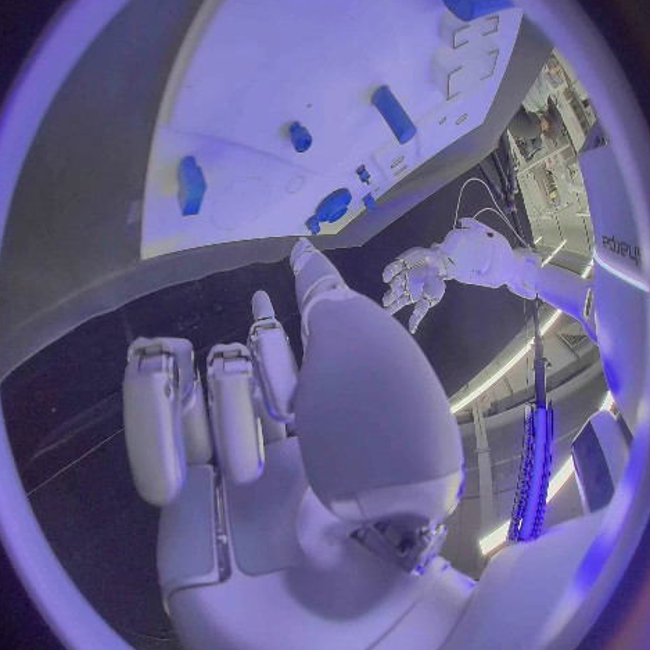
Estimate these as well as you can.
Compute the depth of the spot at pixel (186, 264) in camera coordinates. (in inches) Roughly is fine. Its depth is about 7 in.
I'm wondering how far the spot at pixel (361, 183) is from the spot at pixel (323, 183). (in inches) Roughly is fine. Best guess: 3 in.
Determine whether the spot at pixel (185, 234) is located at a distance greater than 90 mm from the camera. yep
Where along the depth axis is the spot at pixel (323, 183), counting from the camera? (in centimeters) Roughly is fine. Its depth is about 21 cm.
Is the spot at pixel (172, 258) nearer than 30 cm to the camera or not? yep
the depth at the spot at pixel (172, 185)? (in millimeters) Somewhere near 85 mm.
